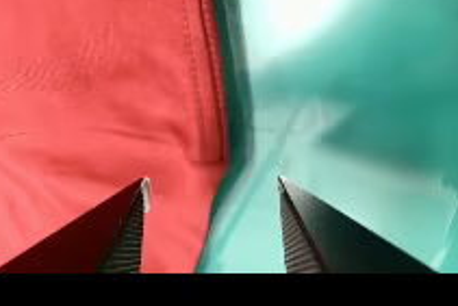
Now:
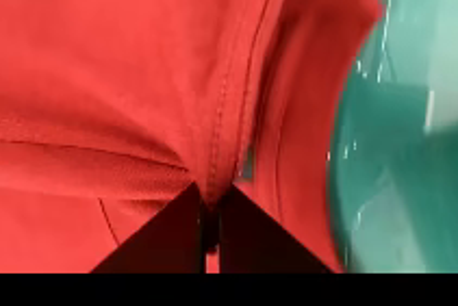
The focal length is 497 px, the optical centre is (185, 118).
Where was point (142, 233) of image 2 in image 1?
on the gripper
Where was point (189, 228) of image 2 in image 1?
on the gripper
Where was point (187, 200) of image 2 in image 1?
on the gripper
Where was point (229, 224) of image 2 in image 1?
on the gripper
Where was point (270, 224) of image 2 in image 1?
on the gripper
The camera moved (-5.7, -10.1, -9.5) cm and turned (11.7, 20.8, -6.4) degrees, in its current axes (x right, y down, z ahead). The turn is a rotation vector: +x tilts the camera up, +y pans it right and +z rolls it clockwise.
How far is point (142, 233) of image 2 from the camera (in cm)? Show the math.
Match in image 1: it moves with the camera, so can't triangulate
Estimated depth ~ 12.4 cm
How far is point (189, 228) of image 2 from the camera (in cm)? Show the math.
Match in image 1: it moves with the camera, so can't triangulate
Estimated depth ~ 12.5 cm
